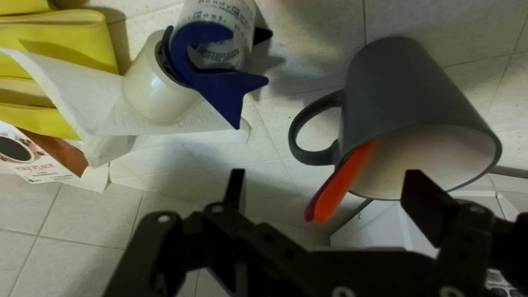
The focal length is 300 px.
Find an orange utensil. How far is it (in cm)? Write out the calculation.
Location: (340, 182)
Edge pixels: (334, 173), (351, 184)
Size in the image = sqrt((351 - 334)**2 + (184 - 173)**2) = 20 px
Physical size ~ 1.2 cm
Distance from the camera = focal length * physical size / size in the image = 300 * 1.2 / 20 = 18.0 cm
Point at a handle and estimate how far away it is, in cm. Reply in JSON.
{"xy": [319, 158], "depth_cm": 21.6}
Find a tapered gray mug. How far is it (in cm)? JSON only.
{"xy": [407, 109], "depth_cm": 17.0}
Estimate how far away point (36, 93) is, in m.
0.25
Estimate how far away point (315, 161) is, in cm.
21.7
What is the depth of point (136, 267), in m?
0.09
